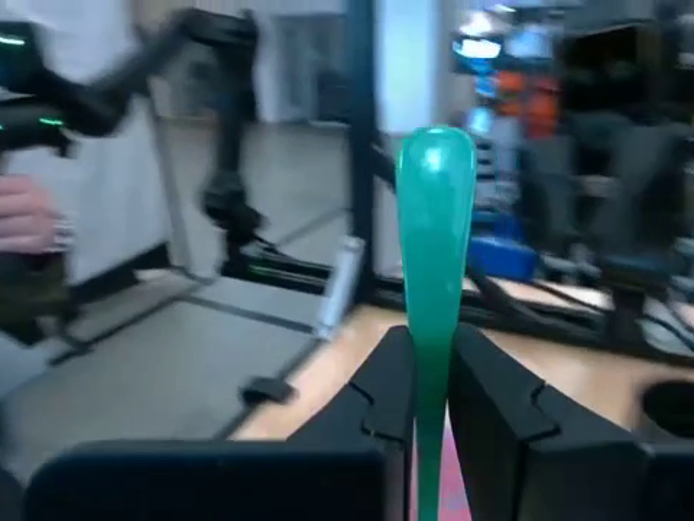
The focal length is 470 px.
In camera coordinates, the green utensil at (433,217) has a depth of 0.10 m.
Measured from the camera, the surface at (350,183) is 0.65 m away.
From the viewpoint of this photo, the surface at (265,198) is 4.07 m away.
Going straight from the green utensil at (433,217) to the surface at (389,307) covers 0.61 m.
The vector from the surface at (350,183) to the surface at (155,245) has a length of 2.27 m.
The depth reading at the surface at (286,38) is 5.22 m.
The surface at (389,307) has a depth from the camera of 0.70 m.
